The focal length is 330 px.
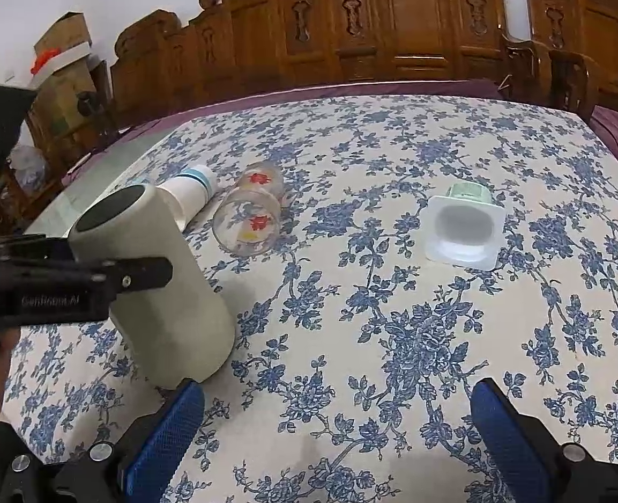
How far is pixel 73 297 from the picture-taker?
11.0cm

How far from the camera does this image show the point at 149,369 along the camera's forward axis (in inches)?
8.49

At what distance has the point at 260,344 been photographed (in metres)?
0.251

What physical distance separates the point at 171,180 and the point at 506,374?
40.9cm

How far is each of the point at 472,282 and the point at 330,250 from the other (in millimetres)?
134

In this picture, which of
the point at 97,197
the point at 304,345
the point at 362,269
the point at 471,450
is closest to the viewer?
the point at 471,450

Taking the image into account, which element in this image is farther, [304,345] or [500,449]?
[304,345]

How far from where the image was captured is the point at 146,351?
0.205 metres

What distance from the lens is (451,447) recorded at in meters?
0.159

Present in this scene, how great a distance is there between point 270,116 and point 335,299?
1.772 feet

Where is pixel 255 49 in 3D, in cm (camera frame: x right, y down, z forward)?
(-25.9, -93.3, 130.6)

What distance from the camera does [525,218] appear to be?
0.956ft

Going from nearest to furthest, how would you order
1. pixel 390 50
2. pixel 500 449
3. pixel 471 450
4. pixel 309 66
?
pixel 500 449, pixel 471 450, pixel 390 50, pixel 309 66

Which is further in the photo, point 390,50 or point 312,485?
point 390,50

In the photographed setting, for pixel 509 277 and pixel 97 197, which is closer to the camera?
pixel 509 277

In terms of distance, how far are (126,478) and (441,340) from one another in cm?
21.4

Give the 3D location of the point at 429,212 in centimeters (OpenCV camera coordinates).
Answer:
(9.6, -3.3, 25.2)

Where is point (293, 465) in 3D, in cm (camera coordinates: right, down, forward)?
(-1.2, 13.2, 17.4)

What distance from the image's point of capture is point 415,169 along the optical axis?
393 mm

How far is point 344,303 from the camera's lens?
26.3cm

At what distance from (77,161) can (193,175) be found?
1.685m

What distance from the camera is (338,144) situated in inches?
19.40

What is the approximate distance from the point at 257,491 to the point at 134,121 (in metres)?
2.140
